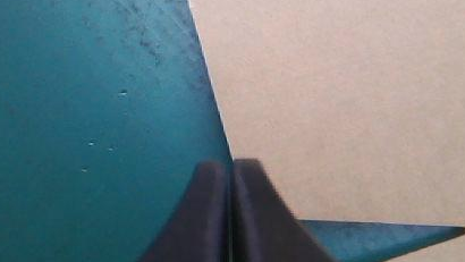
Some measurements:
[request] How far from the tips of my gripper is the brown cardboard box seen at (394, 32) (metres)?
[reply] Approximately 0.182 m.
